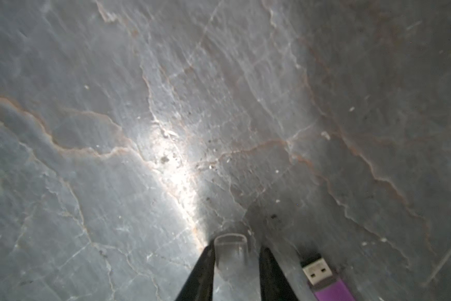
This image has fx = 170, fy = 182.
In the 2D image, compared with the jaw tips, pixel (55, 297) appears lower.
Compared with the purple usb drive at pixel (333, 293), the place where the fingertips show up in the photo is higher.
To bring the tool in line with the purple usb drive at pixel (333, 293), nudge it right.
